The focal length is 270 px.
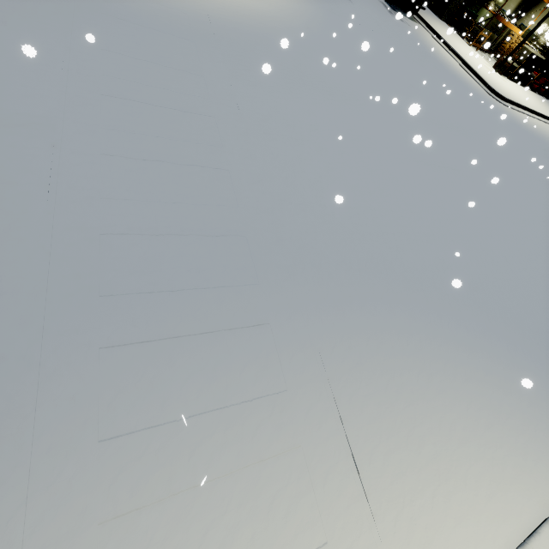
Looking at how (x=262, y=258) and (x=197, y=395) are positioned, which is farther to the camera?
(x=262, y=258)

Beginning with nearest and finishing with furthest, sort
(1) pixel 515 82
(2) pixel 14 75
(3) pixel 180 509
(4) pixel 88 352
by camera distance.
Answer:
(3) pixel 180 509
(4) pixel 88 352
(2) pixel 14 75
(1) pixel 515 82

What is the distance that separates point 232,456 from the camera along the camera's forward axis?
271cm

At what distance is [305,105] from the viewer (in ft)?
22.9

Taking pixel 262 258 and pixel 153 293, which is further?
pixel 262 258

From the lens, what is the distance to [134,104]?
15.3ft

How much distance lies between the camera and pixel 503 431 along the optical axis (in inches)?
162

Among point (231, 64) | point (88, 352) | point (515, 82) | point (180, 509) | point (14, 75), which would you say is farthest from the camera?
point (515, 82)

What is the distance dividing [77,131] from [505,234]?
9996mm

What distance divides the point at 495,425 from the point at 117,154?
22.6ft

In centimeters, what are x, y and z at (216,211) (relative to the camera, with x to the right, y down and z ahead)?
(-88, -96, 417)

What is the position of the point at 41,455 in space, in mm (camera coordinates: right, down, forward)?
(-1886, 1462, 2223)

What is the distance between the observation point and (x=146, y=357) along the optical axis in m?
2.85

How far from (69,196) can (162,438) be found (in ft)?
9.98

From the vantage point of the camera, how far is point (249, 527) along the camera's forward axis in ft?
8.15

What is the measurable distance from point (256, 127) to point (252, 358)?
4734 mm

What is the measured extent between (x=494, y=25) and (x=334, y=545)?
3958cm

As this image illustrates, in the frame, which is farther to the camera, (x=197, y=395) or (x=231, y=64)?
(x=231, y=64)

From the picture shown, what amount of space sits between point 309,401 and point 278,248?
2182mm

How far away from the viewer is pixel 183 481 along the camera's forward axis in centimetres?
248

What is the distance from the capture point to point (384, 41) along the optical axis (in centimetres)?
1344

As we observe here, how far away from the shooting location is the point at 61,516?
2105mm

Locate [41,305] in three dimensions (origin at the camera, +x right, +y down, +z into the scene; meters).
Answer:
(-2.31, 0.31, 2.73)
